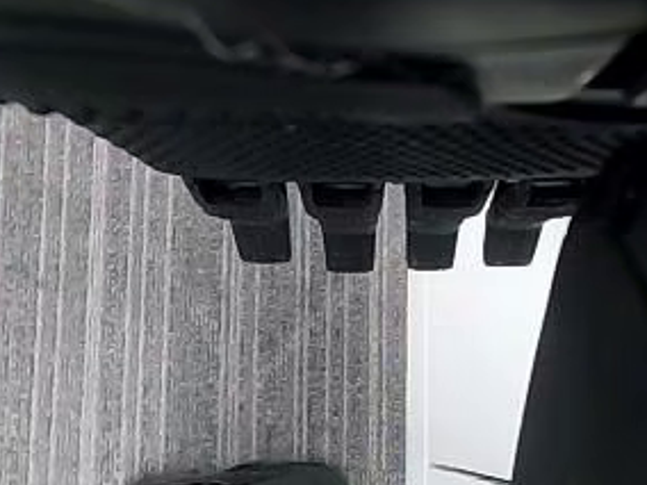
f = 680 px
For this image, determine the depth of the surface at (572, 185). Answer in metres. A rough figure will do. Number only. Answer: 0.09
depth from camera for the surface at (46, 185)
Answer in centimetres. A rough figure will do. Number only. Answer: 63
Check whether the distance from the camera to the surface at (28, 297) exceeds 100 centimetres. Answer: no
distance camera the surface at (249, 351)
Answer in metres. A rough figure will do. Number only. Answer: 0.61
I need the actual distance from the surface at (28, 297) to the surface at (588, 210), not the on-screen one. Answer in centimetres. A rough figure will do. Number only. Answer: 61
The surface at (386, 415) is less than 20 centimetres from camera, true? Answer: no
